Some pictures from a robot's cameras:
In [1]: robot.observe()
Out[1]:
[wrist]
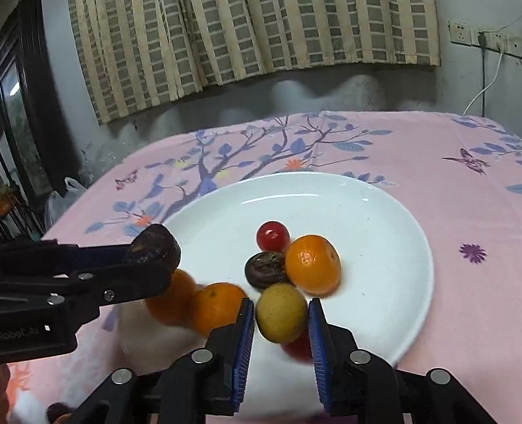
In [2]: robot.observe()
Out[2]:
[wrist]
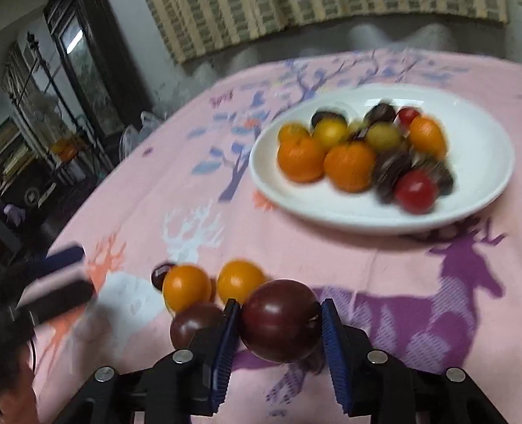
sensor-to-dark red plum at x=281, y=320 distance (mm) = 102
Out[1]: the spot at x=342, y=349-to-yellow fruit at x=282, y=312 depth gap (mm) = 31
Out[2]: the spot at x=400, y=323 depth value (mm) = 129
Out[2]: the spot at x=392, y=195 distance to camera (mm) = 179
